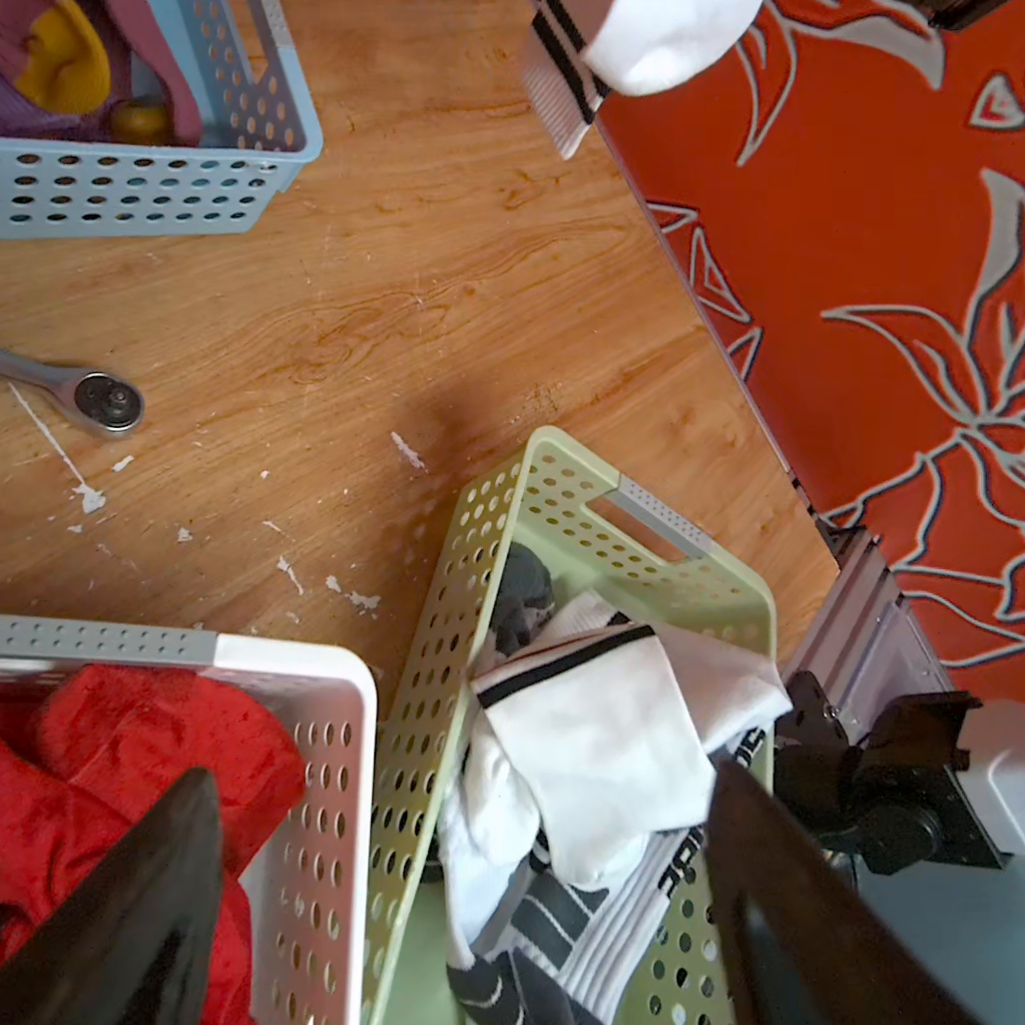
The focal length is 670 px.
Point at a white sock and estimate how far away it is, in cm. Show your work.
Pixel: (598, 738)
Opposite edges: (558, 645), (641, 836)
Size in the image = sqrt((641 - 558)^2 + (836 - 645)^2) = 208 px
Actual size: about 8.7 cm
Distance from the camera = focal length * actual size / size in the image = 670 * 8.7 / 208 = 28.0 cm
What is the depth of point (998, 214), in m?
0.549
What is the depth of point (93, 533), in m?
0.304
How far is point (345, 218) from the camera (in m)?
0.447
